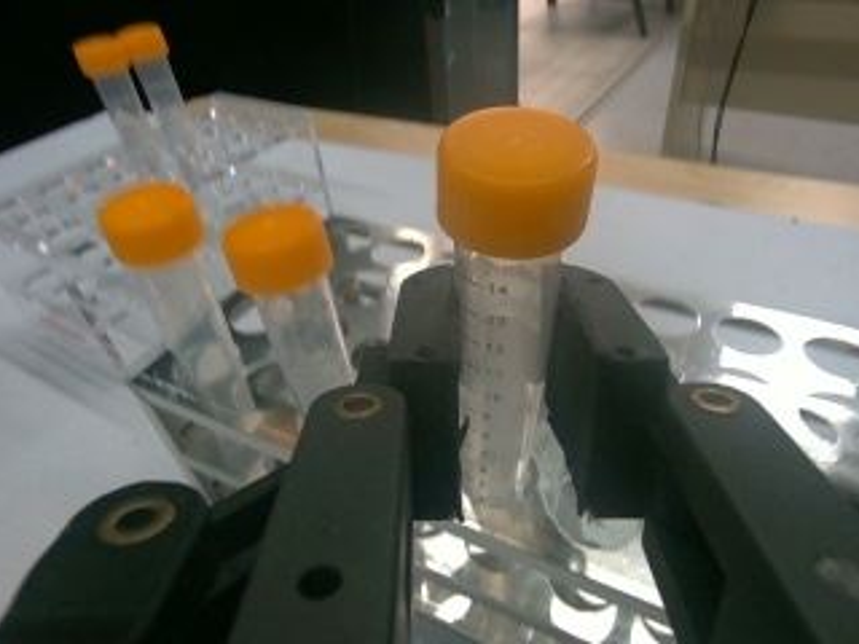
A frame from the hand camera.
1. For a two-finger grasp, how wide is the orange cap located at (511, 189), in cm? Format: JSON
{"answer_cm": 1.8}
